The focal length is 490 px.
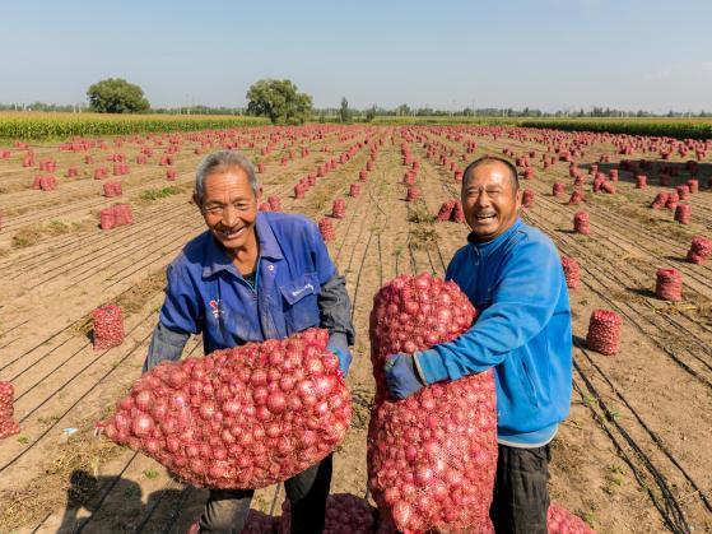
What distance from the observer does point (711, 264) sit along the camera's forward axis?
1290 centimetres

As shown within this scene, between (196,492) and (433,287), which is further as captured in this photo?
(196,492)

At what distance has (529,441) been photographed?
280 cm

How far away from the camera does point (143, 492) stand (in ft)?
17.4

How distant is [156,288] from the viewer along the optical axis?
10.9 metres

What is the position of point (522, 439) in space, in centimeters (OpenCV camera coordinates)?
(96, 98, 280)

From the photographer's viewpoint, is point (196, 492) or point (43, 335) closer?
point (196, 492)

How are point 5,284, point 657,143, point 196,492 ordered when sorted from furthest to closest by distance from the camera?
point 657,143, point 5,284, point 196,492

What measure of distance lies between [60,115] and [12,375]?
225 feet

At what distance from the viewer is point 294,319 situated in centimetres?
325

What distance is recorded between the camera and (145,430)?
2.40 meters

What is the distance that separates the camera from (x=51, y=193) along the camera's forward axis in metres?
20.2

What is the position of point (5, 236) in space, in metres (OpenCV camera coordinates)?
(-10.00, -0.87, 14.09)

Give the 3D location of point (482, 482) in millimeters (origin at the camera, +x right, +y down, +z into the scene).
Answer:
(643, 1097, 2492)

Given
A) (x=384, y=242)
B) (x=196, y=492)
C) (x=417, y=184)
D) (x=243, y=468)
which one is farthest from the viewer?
(x=417, y=184)

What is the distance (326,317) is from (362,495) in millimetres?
2887

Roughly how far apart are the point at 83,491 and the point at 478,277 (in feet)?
16.2

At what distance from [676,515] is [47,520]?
20.9ft

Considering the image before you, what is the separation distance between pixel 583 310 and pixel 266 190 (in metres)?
16.2

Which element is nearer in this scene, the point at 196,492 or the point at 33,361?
the point at 196,492

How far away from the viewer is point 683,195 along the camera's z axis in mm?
21305

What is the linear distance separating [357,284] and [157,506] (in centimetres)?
684

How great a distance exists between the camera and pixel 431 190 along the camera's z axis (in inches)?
916
